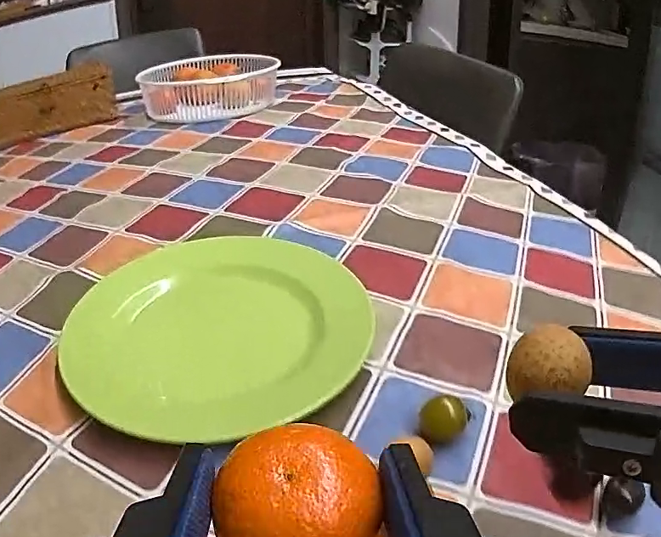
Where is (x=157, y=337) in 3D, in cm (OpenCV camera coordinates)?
(-12.2, 4.8, 35.4)

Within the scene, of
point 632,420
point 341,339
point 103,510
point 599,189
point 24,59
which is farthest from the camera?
point 599,189

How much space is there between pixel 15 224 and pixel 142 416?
1.280ft

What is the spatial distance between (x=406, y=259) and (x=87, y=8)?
69.38 inches

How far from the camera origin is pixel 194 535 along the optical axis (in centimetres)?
8.6

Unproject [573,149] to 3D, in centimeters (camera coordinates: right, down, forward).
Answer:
(116.1, -58.5, 226.8)

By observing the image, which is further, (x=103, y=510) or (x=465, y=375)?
(x=465, y=375)

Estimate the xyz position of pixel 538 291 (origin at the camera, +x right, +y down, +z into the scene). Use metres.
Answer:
(0.176, 0.017, 0.418)

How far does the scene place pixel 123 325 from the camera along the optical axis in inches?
14.17

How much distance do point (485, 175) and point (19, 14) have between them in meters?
1.770

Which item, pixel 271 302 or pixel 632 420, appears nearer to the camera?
pixel 632 420

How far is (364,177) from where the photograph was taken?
2.013 feet

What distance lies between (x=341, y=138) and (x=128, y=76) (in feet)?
2.366

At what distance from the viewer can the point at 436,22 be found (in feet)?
6.534

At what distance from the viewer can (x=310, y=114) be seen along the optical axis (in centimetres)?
84.8

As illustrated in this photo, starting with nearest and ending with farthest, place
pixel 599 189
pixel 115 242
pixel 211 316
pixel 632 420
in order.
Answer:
pixel 632 420
pixel 211 316
pixel 115 242
pixel 599 189

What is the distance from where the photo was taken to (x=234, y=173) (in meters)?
0.622

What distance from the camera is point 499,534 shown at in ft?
0.762

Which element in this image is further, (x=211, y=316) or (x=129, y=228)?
(x=129, y=228)

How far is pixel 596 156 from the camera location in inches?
88.25

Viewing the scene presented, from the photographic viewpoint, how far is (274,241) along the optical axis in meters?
0.437

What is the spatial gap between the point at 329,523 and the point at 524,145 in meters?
2.372

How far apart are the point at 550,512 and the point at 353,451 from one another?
0.632ft
